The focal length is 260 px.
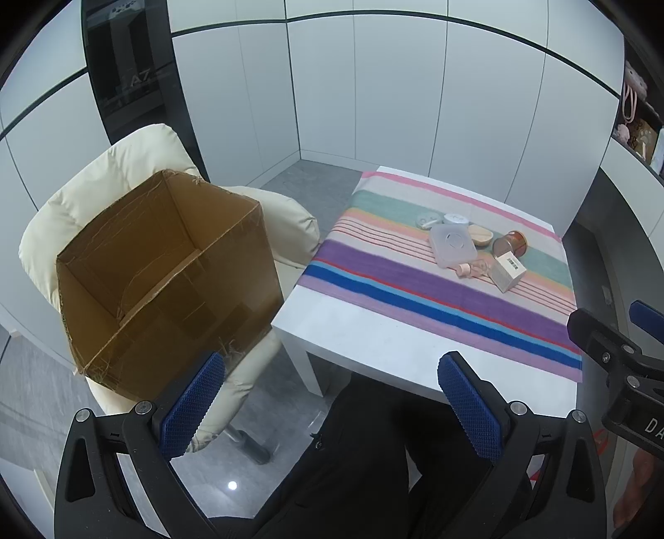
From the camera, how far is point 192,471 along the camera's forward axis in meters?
0.546

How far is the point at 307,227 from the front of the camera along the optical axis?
1.476 feet

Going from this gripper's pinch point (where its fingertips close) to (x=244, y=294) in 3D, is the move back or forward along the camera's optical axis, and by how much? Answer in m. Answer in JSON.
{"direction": "forward", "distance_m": 0.184}

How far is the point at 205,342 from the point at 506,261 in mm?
485

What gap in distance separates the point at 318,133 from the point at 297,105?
0.767 ft

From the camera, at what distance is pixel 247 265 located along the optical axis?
296 mm

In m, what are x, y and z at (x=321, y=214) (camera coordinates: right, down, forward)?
(-0.044, -0.328, 1.250)

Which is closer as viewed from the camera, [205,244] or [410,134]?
[205,244]

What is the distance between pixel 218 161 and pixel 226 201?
1007 mm

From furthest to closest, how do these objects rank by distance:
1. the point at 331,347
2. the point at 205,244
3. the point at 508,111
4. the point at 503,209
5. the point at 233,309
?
the point at 508,111 → the point at 503,209 → the point at 205,244 → the point at 331,347 → the point at 233,309

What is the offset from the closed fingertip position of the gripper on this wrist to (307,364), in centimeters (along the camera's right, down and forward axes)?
(-4.4, 12.8, 34.1)

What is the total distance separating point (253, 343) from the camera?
0.393 metres

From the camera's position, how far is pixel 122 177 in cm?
42.0

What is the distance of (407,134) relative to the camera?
1164mm

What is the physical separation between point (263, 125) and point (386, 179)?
101.9 cm

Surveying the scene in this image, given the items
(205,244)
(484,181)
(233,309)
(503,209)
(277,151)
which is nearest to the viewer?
(233,309)

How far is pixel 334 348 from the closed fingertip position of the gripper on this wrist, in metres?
0.223

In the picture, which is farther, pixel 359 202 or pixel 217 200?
pixel 359 202

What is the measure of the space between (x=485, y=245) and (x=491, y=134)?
901 millimetres

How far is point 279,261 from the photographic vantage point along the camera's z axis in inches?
19.98

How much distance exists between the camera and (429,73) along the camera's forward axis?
84.0 centimetres

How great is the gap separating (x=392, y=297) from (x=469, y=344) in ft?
0.465

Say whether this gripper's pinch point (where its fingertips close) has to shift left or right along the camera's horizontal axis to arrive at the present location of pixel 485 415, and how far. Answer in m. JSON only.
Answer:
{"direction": "right", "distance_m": 0.051}

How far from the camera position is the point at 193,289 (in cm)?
23.3

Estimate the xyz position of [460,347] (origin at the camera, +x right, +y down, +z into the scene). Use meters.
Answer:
(0.192, 0.099, 0.331)

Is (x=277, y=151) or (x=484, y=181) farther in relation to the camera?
(x=277, y=151)

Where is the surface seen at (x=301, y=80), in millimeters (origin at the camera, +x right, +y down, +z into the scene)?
(-172, -1197, 1179)
